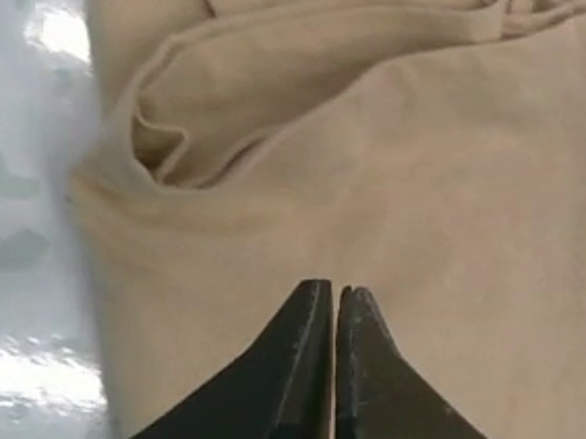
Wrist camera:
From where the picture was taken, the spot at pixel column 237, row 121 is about 9.0 inches away.
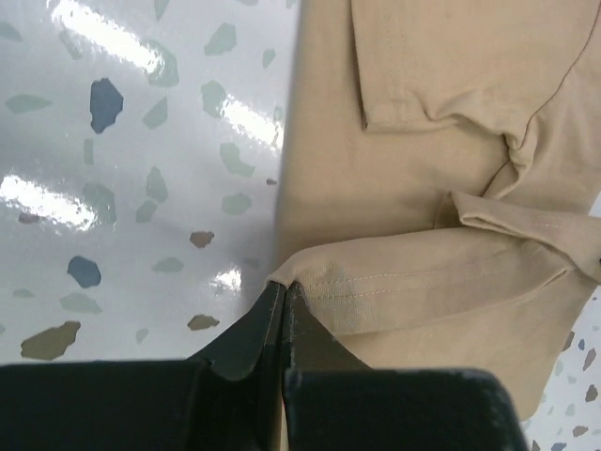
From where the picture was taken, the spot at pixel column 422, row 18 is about 7.0 inches away.
